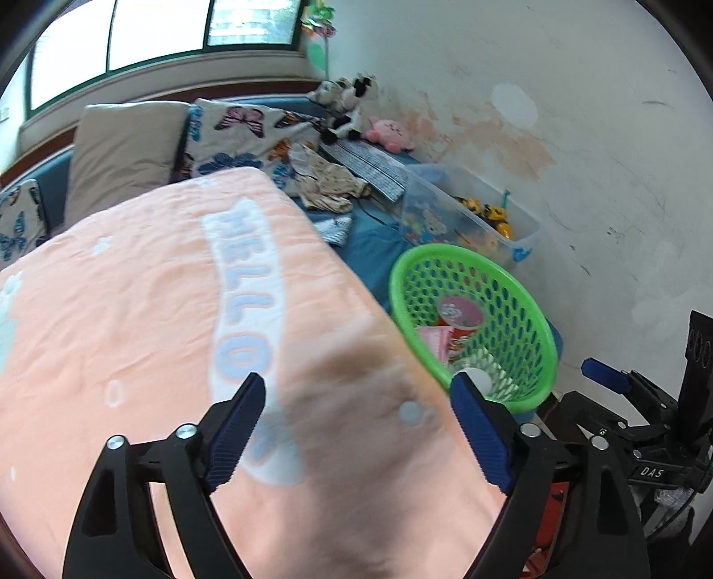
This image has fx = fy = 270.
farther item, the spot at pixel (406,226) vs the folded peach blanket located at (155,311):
the spot at pixel (406,226)
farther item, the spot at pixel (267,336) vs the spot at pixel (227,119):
the spot at pixel (227,119)
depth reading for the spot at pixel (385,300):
72.1 cm
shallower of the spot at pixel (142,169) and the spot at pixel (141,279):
the spot at pixel (141,279)
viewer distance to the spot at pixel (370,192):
104.7 cm
